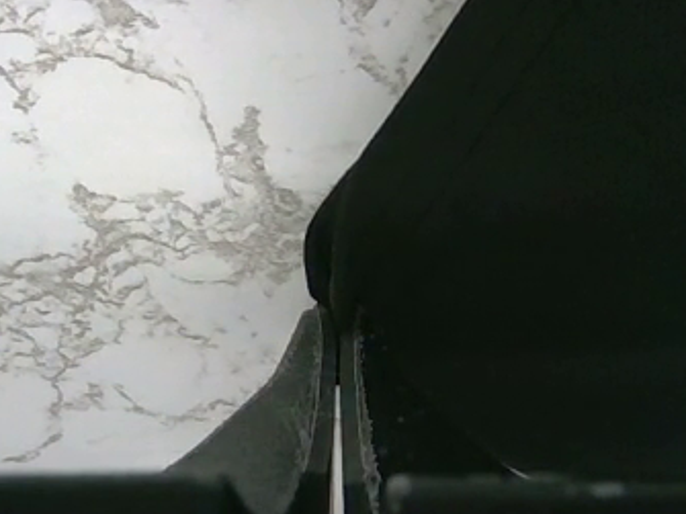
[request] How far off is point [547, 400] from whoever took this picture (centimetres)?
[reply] 15.7 centimetres
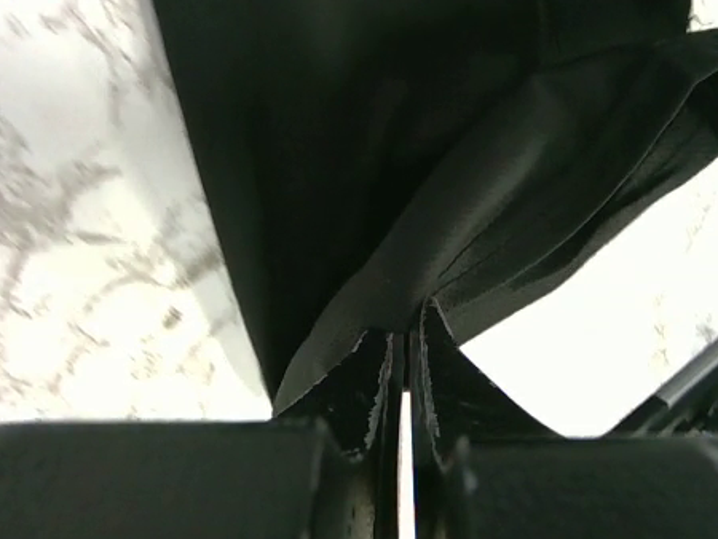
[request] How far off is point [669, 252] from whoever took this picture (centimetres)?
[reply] 37.8 centimetres
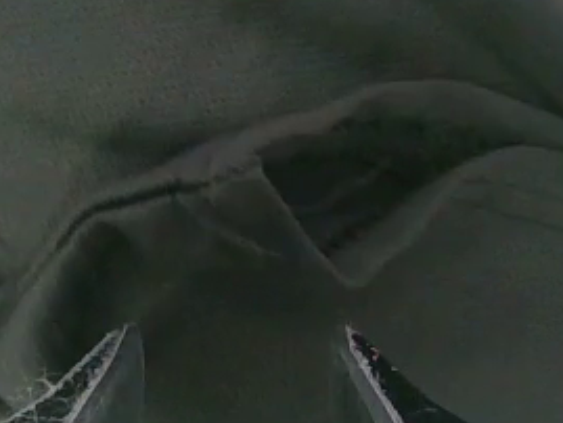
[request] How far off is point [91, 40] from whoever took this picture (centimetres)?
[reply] 14.8 centimetres
